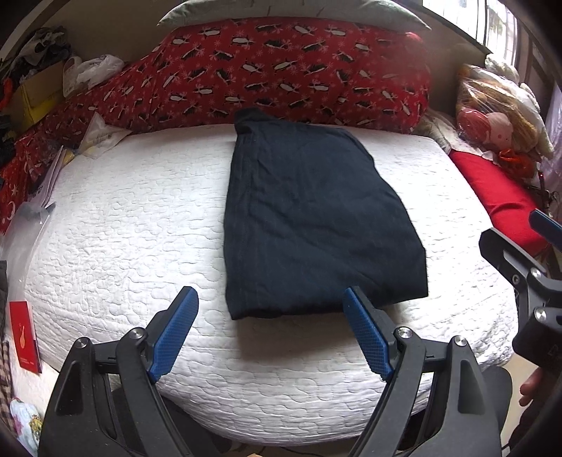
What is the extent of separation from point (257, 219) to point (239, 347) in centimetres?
14.2

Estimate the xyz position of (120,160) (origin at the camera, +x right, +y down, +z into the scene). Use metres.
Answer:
(-0.383, -0.177, 0.432)

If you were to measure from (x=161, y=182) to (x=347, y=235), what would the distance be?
334mm

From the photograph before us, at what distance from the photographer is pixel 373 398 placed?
176mm

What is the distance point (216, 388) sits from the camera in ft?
0.619

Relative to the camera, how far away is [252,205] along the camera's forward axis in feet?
0.804

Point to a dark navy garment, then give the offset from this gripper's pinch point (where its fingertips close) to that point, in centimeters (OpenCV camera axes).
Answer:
(316, 218), offset (4.8, -4.7, 9.5)

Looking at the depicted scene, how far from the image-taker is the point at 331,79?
1.547ft

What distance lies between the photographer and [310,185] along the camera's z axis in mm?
257

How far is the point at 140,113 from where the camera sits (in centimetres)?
51.5

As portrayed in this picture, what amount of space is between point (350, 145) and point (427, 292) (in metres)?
0.236

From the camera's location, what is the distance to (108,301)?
219 mm

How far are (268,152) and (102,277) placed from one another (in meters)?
0.307

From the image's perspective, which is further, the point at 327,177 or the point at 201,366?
the point at 327,177

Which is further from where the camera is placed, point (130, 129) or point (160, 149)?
point (130, 129)

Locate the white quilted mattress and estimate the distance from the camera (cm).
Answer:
[133,224], 29.8 cm

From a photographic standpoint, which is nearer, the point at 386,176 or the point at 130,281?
the point at 130,281

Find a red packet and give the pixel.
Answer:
[25,337]

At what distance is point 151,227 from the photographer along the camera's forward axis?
0.965 ft

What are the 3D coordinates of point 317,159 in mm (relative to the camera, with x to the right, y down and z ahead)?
(63, -98, 284)
